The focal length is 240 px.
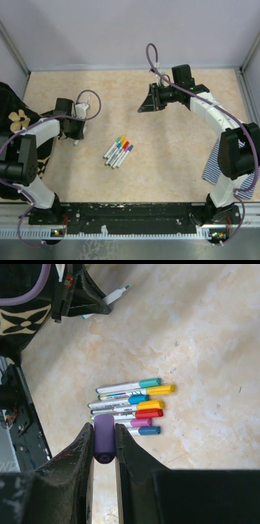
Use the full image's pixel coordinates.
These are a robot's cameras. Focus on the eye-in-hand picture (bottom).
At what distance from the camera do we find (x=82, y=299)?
1.209ft

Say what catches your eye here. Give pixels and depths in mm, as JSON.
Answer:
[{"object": "short purple cap", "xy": [104, 437], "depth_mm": 134}]

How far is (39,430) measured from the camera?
0.513 meters

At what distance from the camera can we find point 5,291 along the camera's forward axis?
307 millimetres

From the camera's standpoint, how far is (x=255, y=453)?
26.5cm

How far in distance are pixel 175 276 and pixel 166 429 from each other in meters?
0.222

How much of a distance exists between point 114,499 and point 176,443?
0.479 ft

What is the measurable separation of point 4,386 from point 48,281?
0.337m

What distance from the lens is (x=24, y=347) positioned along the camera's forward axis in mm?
591

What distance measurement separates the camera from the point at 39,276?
0.302 m

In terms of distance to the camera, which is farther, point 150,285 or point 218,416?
point 150,285

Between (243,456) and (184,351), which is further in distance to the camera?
(184,351)

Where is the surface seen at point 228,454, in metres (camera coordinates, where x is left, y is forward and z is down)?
(-0.115, 0.281, 0.071)

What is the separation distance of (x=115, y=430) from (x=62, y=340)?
0.415 m

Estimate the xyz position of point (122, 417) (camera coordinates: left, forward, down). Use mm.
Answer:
(12, 368, 37)

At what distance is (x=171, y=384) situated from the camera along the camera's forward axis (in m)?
0.324

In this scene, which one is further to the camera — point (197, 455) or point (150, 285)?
point (150, 285)

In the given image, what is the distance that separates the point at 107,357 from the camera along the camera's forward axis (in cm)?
41.2
